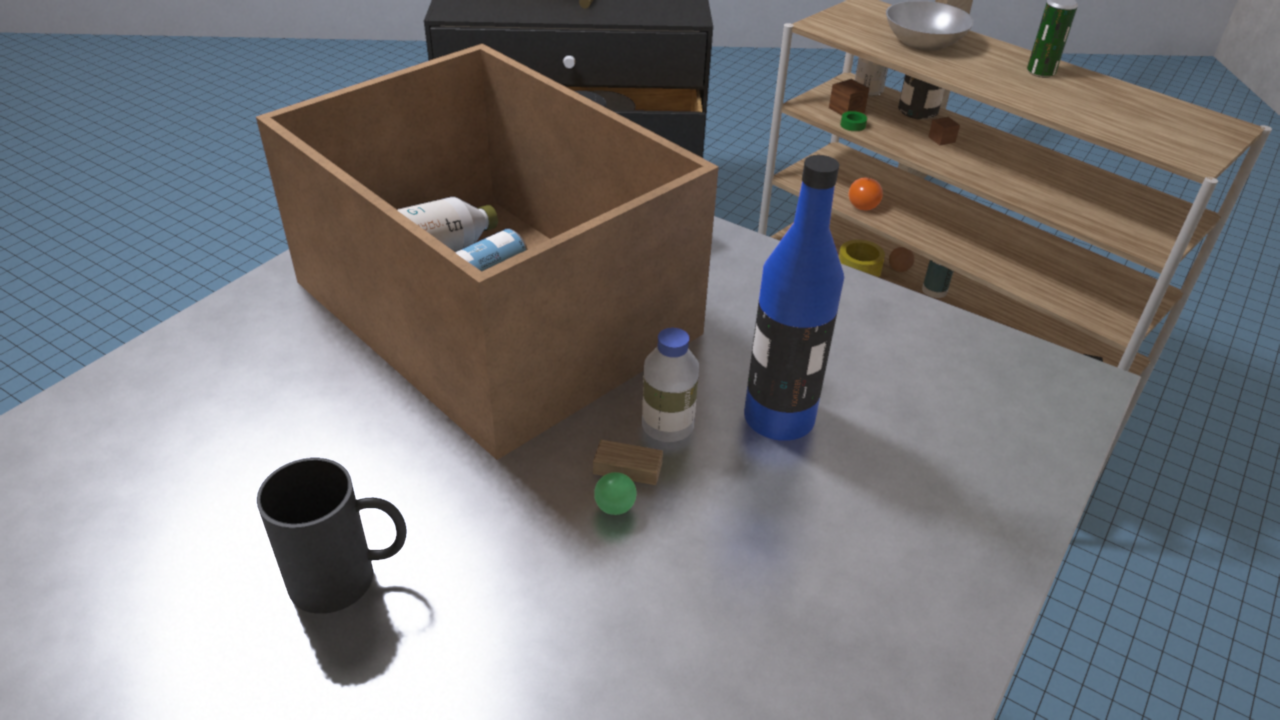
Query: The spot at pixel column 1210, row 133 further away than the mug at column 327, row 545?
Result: yes
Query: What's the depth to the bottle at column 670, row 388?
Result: about 949 millimeters
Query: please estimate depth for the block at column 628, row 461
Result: about 948 millimeters
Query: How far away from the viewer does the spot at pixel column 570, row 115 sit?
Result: about 1116 millimeters
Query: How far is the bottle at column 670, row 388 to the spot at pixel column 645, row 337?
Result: about 116 millimeters
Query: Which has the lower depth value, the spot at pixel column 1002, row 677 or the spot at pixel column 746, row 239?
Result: the spot at pixel column 1002, row 677
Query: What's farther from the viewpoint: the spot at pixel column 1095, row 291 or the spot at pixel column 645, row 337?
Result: the spot at pixel column 1095, row 291
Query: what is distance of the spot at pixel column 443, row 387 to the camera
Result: about 990 millimeters
